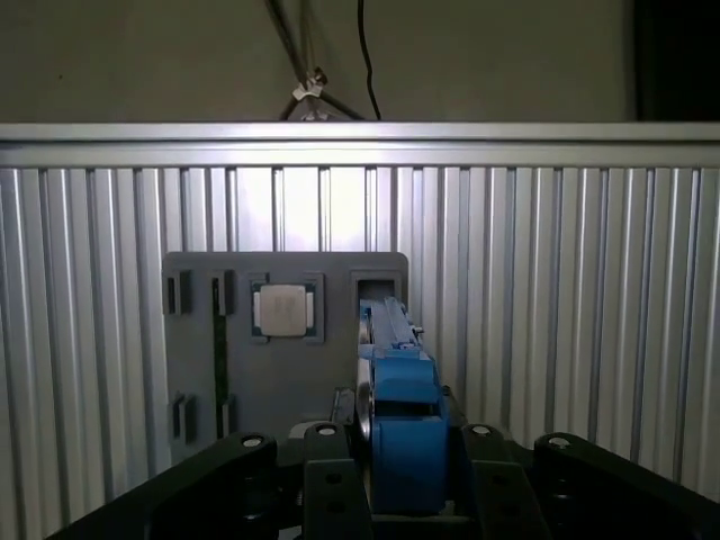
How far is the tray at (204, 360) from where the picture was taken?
0.378 m
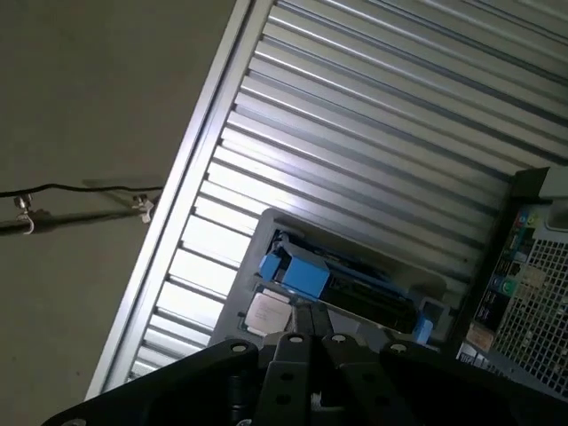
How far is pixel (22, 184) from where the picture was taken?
1.147 m
